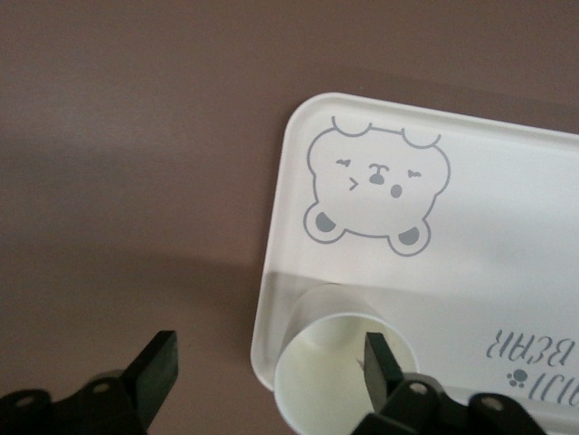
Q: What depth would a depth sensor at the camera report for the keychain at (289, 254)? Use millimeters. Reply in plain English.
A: I don't see the keychain anywhere in the frame.
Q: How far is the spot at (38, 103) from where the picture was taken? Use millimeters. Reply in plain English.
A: It's about 247 mm away.
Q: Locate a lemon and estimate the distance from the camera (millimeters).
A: I can't answer that: there isn't a lemon in the photo.
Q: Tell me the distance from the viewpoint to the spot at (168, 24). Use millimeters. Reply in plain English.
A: I'd say 241 mm.
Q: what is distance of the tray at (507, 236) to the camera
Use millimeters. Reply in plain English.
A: The camera is 257 mm from the tray at (507, 236).
